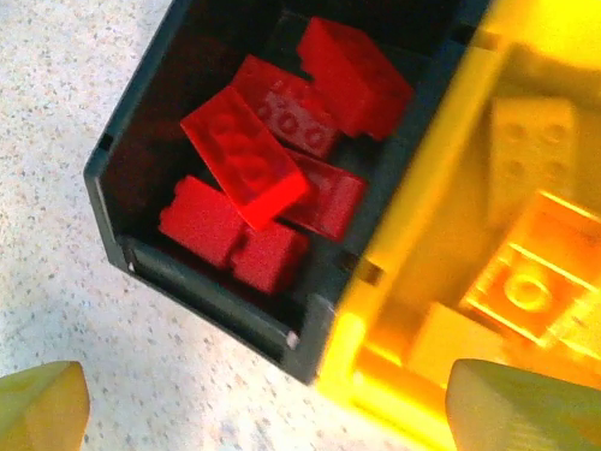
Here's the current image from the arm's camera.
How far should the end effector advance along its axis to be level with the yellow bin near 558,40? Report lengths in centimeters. 12.1 centimeters
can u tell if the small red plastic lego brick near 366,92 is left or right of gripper right
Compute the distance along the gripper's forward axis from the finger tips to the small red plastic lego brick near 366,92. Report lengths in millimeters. 132 millimeters
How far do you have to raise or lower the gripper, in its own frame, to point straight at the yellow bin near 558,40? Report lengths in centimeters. 5.2 centimeters up
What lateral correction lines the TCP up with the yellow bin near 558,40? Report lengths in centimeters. 11.3 centimeters to the right
